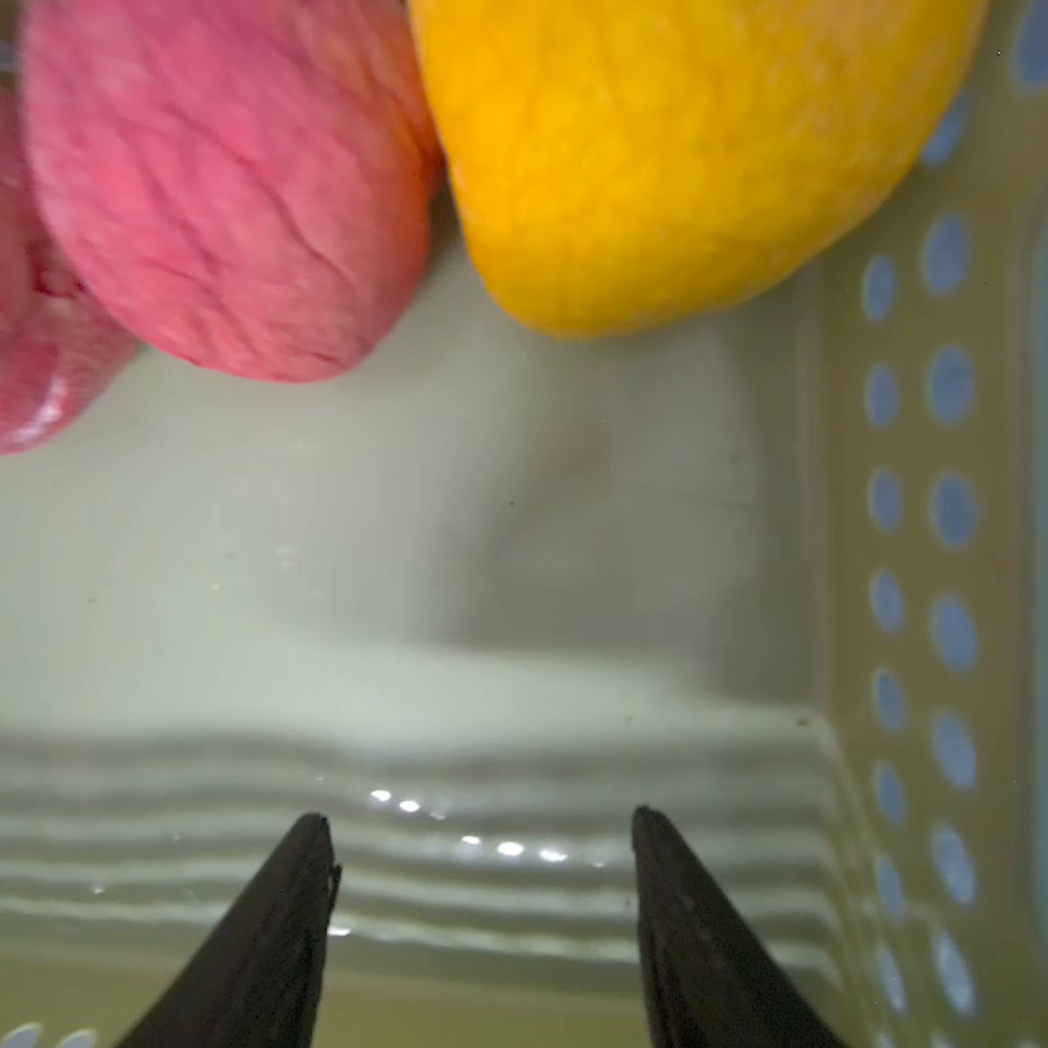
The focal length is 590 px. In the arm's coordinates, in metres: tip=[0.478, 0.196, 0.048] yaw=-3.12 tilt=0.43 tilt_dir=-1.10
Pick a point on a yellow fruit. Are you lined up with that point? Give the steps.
Yellow fruit: at (635, 85)
Where the gripper would land: (511, 757)
Offset right in the picture ≈ 0.020 m
Offset up in the picture ≈ 0.093 m
Picture right, in the arm's axes = (cos(yaw), sin(yaw)) = (cos(-3.12), sin(-3.12)) = (-1.000, -0.022)
Picture up, in the arm's axes = (-sin(yaw), cos(yaw)) = (0.022, -1.000)
Move = offset right × picture right + offset up × picture up = 0.020 × (-1.000, -0.022) + 0.093 × (0.022, -1.000) = (-0.018, -0.093) m
New position = tip + move = (0.478, 0.196) + (-0.018, -0.093) = (0.460, 0.103) m
Distance to move = √((-0.018)² + (-0.093)²) = 0.095 m
Lined up (within 0.02 m)? 0.095 ≥ 0.02, so no
